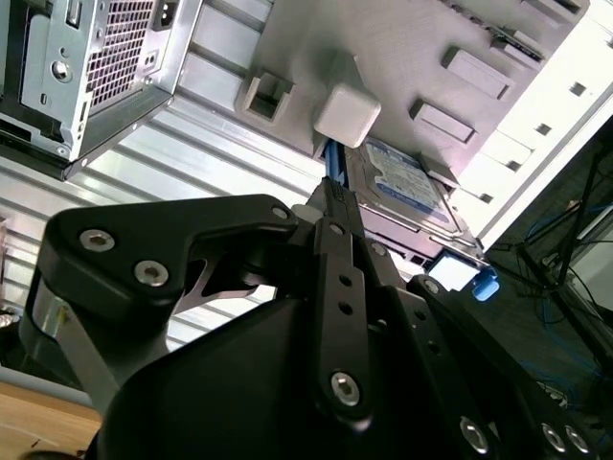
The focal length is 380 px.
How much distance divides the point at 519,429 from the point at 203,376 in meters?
0.066

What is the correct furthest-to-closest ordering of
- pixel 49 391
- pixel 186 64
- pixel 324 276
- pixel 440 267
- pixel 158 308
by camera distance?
1. pixel 49 391
2. pixel 186 64
3. pixel 440 267
4. pixel 324 276
5. pixel 158 308

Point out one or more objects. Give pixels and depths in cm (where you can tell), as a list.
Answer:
- computer case [106, 57]
- desk [192, 144]: 36.5 cm
- grey holder [431, 39]: 30.3 cm
- disk [402, 183]: 27.6 cm

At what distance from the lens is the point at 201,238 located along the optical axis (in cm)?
9.0

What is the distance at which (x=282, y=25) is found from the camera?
304mm

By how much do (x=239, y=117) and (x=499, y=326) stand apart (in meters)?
1.594

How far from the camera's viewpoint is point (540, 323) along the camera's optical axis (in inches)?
61.49

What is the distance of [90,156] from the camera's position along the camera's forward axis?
216 millimetres

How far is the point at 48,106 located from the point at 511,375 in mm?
213

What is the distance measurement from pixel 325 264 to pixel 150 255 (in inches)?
1.63

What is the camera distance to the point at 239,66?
32.7 centimetres

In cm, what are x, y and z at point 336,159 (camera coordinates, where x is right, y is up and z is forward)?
(2.3, 4.9, 27.5)

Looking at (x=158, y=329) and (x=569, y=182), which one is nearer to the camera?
(x=158, y=329)

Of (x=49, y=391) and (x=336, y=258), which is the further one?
(x=49, y=391)

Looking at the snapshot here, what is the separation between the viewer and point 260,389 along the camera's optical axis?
64 mm

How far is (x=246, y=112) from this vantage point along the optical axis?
301mm

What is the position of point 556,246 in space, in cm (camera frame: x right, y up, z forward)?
(91.6, -6.9, 136.7)

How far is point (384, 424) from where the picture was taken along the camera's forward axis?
2.69 inches
